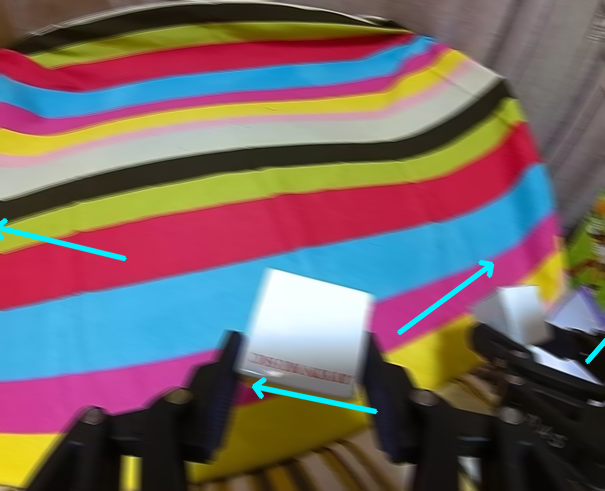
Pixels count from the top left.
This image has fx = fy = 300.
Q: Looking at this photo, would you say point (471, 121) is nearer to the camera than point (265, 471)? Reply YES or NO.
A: NO.
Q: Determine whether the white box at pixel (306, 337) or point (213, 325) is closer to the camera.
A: white box at pixel (306, 337)
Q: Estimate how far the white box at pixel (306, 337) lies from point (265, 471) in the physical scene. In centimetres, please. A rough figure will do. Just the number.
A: 12
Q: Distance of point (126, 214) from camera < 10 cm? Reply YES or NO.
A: NO.
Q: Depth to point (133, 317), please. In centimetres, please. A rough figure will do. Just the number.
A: 19
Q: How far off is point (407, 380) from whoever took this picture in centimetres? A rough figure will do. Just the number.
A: 8
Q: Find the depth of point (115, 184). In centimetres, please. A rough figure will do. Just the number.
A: 27
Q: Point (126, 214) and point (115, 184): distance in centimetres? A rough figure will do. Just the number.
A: 5
